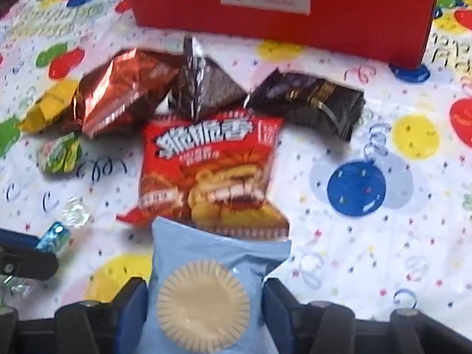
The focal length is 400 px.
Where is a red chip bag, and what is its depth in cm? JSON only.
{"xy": [204, 174], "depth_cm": 23.0}
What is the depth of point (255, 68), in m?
0.32
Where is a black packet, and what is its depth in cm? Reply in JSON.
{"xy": [320, 104], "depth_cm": 25.0}
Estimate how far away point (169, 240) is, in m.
0.15
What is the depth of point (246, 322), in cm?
13.4
